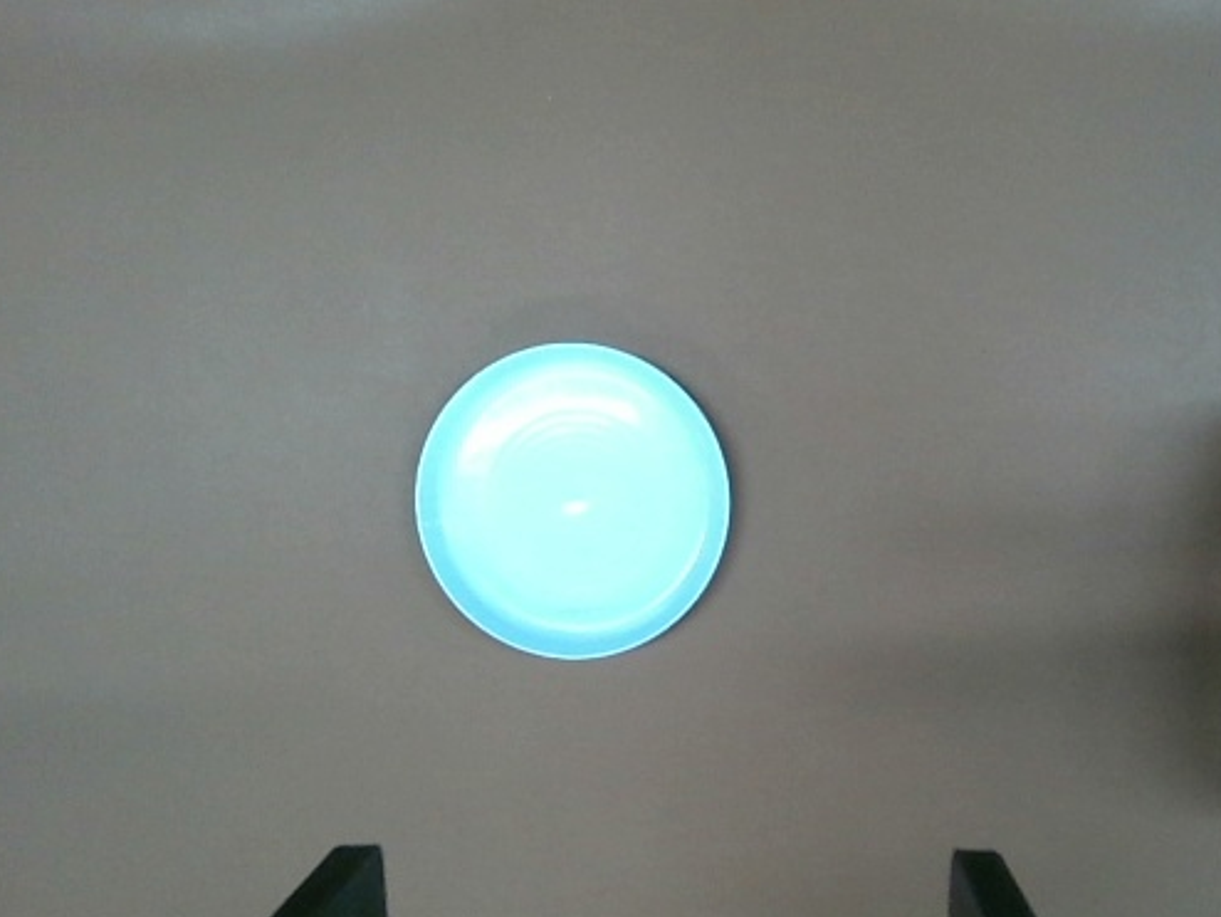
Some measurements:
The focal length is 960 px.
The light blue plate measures 7.3 inches across.
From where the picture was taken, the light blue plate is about 22.7 inches away.
